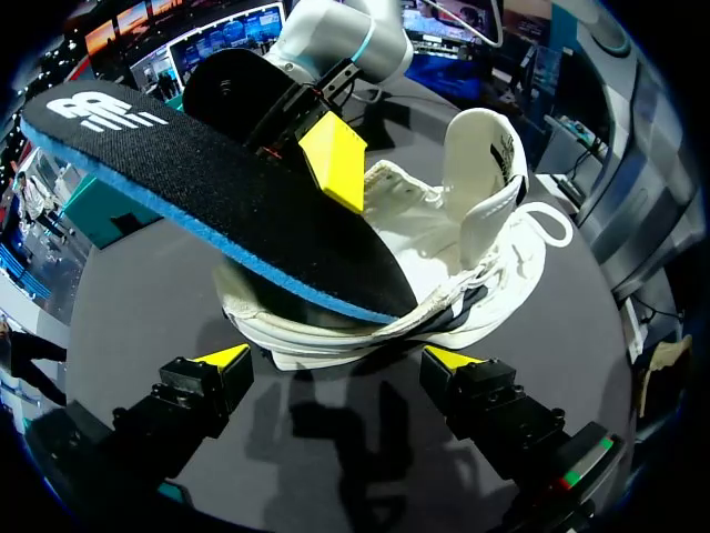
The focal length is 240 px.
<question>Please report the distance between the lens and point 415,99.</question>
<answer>49.3 cm.</answer>
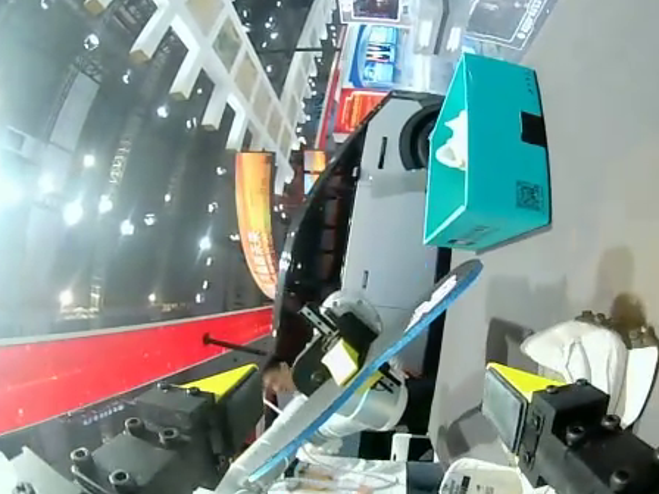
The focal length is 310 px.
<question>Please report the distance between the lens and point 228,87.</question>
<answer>603.9 cm.</answer>
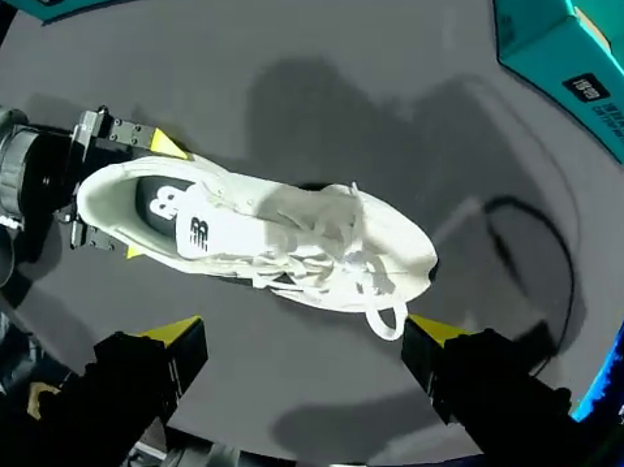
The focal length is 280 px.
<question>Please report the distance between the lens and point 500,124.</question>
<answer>24.5 cm.</answer>
